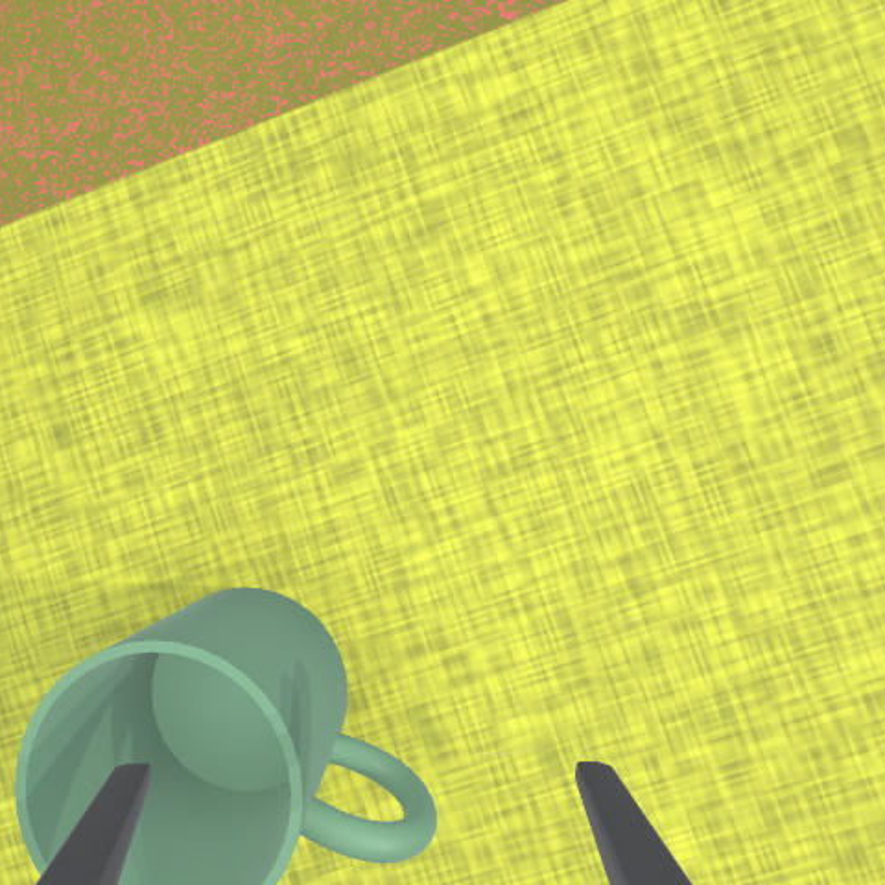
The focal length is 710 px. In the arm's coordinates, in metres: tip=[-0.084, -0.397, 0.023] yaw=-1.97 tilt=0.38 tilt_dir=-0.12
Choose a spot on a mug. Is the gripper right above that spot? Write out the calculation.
Mug: pixel (214, 747)
Where the gripper would land: (399, 633)
Gap right in the image: about -0.069 m
Gap up in the image: about -0.042 m
Image right, in the arm's axes = (cos(yaw), sin(yaw)) = (cos(-1.97), sin(-1.97)) = (-0.389, -0.921)
Image up, in the arm's axes = (-sin(yaw), cos(yaw)) = (0.921, -0.389)
Move = gap right * image right + gap up * image up = -0.069 * (-0.389, -0.921) + (-0.042) * (0.921, -0.389) = (-0.012, 0.080) m
Goal = tip + move = (-0.084, -0.397) + (-0.012, 0.080) = (-0.096, -0.317) m
Length of the move = sqrt((-0.012)^2 + 0.080^2) = 0.081 m
Lined up (within 0.02 m)? 0.081 >= 0.02, so no
